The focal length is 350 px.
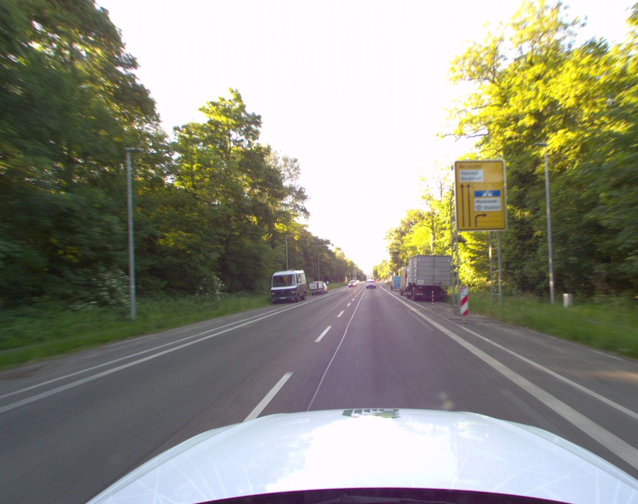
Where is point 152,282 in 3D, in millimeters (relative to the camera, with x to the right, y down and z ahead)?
(-10303, 1999, 23496)

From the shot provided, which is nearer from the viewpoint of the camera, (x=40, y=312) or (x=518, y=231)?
(x=40, y=312)

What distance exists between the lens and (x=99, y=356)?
917cm

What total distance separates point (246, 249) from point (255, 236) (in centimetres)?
601

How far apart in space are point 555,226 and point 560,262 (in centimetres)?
194

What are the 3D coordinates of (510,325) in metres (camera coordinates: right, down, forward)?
(6.21, 2.34, 10.33)

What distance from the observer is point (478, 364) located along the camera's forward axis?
5.68 meters

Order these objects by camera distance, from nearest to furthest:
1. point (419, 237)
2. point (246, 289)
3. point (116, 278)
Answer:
point (116, 278), point (246, 289), point (419, 237)

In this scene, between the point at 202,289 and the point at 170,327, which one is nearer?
the point at 170,327

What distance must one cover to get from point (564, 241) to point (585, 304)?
11.1ft

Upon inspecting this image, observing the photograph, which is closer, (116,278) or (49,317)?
(49,317)

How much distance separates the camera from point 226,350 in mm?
8322

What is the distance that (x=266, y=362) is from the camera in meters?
6.64

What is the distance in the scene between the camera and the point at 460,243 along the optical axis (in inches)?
1288

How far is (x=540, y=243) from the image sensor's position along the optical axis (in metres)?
18.1

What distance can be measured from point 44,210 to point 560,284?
25.3 metres

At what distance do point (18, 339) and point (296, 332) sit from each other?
968 centimetres

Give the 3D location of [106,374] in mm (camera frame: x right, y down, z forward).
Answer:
(-3793, 2222, 6744)

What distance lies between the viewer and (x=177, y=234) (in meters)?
25.2

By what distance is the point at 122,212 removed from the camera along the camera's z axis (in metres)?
22.1

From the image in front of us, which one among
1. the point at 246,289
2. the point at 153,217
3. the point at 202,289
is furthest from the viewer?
the point at 246,289

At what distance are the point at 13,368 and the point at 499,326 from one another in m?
12.7

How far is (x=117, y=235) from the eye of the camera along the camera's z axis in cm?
2041
